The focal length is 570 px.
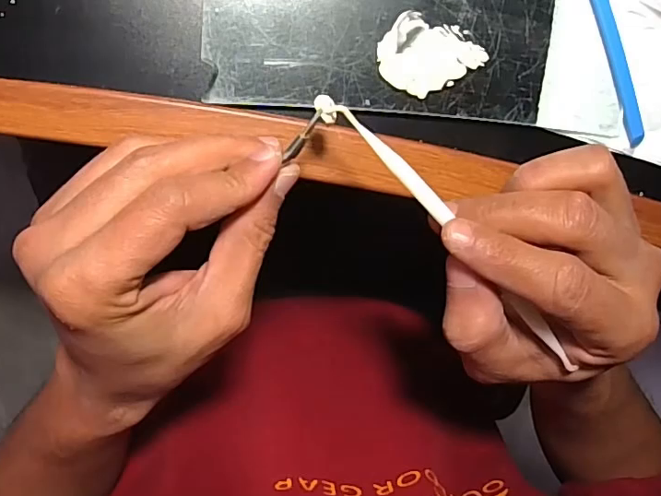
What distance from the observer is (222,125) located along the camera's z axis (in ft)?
0.746

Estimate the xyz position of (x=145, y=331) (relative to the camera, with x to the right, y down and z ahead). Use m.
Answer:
(-0.064, 0.030, 0.189)

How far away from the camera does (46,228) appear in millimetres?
178

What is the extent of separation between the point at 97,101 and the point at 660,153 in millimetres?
275

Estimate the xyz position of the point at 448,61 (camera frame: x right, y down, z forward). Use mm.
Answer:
(53, -79, 231)

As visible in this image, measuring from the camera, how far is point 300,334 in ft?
1.282

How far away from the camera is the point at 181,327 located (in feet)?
0.662

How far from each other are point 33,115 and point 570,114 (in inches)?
9.61

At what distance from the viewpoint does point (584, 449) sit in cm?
31.7

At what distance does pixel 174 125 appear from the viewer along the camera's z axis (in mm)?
224

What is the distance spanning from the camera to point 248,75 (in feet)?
0.727

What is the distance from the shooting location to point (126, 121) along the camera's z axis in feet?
0.723

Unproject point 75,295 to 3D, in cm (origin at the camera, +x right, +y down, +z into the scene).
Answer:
(-8.0, 1.6, 16.5)

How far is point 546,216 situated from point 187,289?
13.2 cm

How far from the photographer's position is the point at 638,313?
18.6cm
